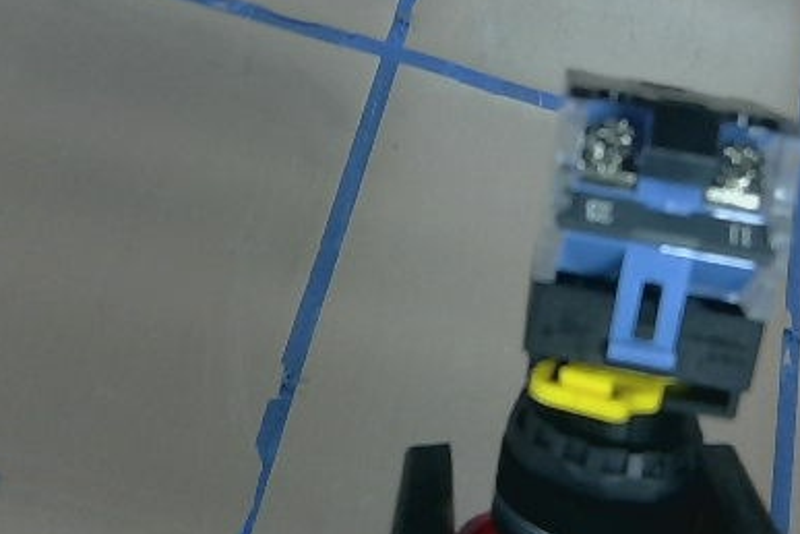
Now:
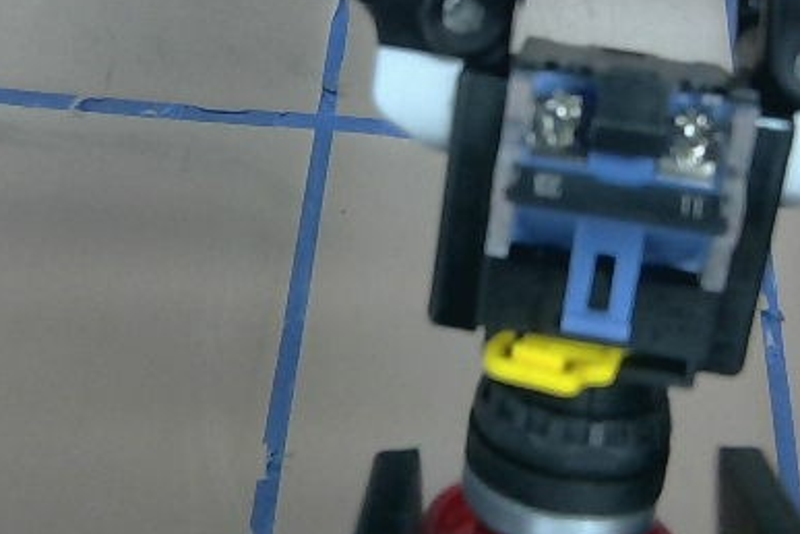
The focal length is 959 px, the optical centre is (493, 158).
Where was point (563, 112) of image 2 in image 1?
moved
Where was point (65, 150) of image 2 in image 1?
[129, 26]
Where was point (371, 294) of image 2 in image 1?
[409, 236]
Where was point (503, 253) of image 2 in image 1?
moved
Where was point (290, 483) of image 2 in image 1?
[301, 406]
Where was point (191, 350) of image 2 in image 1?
[225, 256]
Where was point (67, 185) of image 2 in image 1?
[126, 63]
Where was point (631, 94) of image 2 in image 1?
moved
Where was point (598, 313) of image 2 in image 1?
moved
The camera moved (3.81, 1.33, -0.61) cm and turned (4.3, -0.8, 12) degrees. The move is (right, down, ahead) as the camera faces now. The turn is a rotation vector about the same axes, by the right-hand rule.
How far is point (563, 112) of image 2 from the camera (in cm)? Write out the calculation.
In image 1: it moved, so can't triangulate
Estimated depth ~ 12.0 cm
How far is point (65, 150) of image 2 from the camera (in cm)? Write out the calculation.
In image 1: (129, 26)
Lens distortion: small
Without the rotation = (129, 26) rotated by (-4.3, 0.8, -12) degrees = (134, 175)
Shift in x = 134 - 65 = 69 px
Pixels from centre = 134 - 493 = -359 px
Depth = (focal length * move right - pixels from centre * move ahead) / shift = (959 * 3.81 - (-359) * (-0.61)) / 69 = (3653.79 - 218.99) / 69 = 3434.8 / 69 = 49.8 cm
